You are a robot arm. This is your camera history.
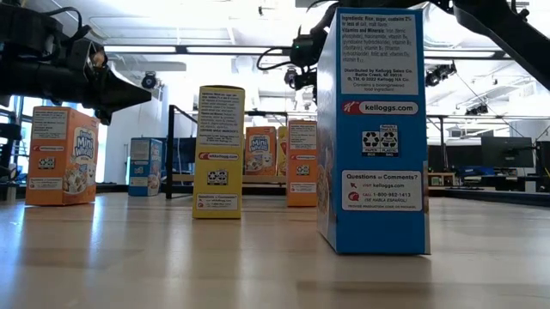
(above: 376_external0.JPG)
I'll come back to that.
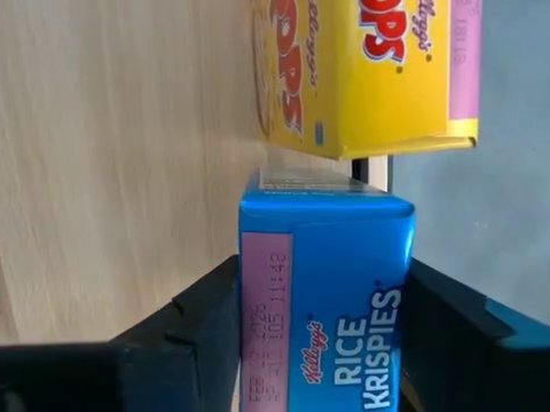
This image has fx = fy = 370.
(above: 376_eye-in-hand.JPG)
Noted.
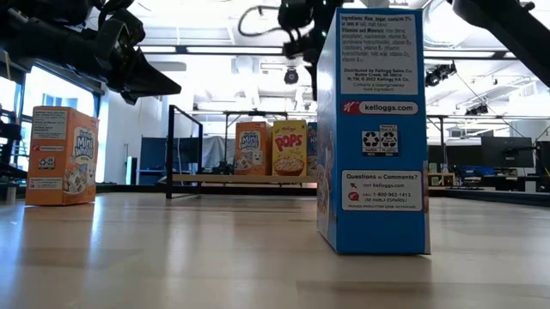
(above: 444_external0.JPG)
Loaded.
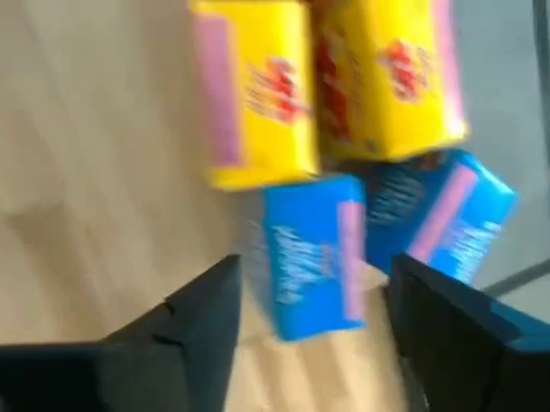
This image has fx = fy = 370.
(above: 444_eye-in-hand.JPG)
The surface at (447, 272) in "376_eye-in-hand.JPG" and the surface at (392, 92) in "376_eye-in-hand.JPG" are 139.7 cm apart.
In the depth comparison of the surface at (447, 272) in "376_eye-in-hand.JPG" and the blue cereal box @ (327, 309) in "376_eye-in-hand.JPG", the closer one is the blue cereal box @ (327, 309) in "376_eye-in-hand.JPG".
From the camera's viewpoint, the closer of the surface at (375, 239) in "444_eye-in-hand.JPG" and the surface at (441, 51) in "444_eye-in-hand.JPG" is the surface at (441, 51) in "444_eye-in-hand.JPG".
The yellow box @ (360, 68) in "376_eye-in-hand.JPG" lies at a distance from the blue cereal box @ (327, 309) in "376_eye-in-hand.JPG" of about 5.8 cm.
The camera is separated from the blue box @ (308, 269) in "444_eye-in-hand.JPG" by 15.9 cm.
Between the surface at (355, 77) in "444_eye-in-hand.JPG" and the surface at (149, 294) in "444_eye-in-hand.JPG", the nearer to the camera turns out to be the surface at (355, 77) in "444_eye-in-hand.JPG".
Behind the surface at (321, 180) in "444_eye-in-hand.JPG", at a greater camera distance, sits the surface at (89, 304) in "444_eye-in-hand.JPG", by 14.1 cm.
